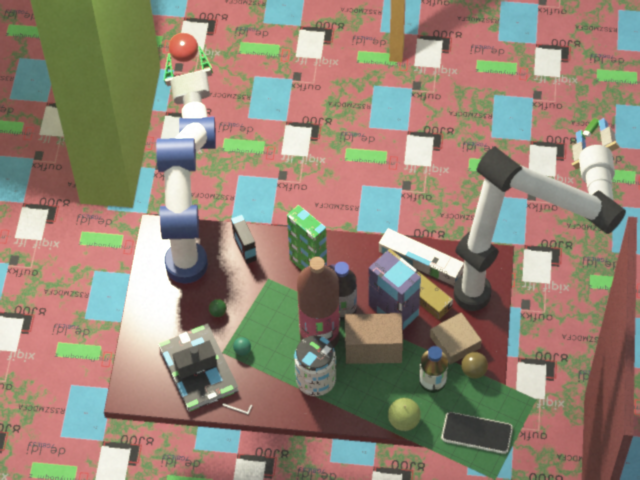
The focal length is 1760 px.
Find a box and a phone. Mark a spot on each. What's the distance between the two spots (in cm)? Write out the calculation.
Box: at (195, 365), depth ≈ 378.3 cm
Phone: at (477, 432), depth ≈ 374.0 cm
Gap in the image plane ≈ 62.0 cm
Depth gap = 378.3 - 374.0 = 4.3 cm
Straight-line distance = sqrt(gap in the image plane^2 + depth gap^2) = sqrt(62.0^2 + 4.3^2) = 62.1 cm
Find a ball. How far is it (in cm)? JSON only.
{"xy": [242, 346], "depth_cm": 382.7}
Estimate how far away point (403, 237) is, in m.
3.967
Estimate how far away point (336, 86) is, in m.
5.147
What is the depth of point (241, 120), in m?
5.089
